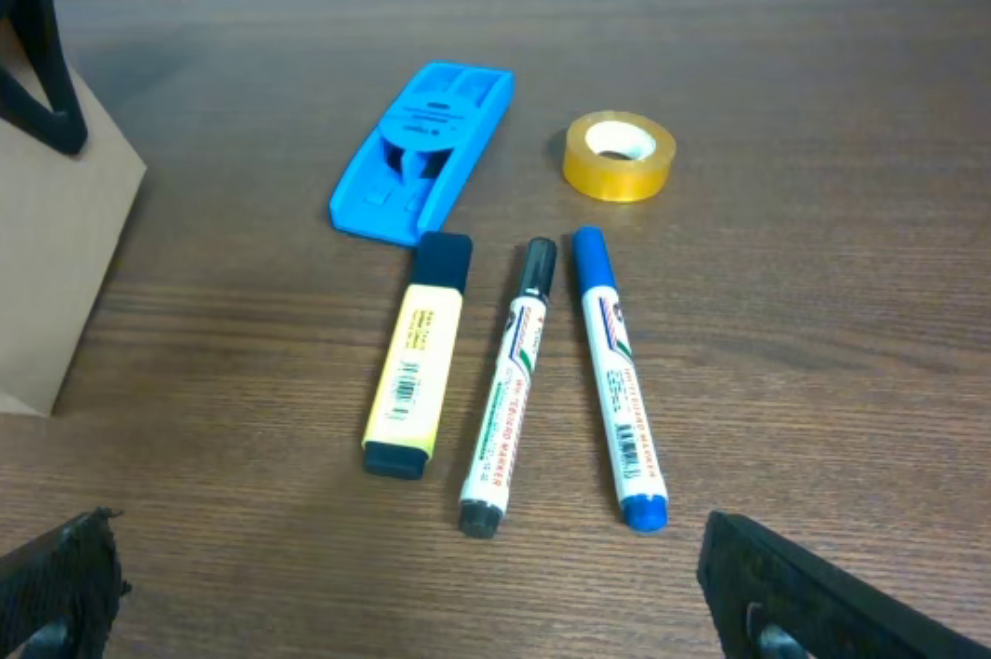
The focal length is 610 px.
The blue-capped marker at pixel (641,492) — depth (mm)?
200 mm
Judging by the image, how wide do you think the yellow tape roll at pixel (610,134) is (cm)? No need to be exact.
5 cm
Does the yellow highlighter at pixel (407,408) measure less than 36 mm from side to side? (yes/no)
Yes
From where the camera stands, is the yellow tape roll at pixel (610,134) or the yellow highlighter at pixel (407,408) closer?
The yellow highlighter
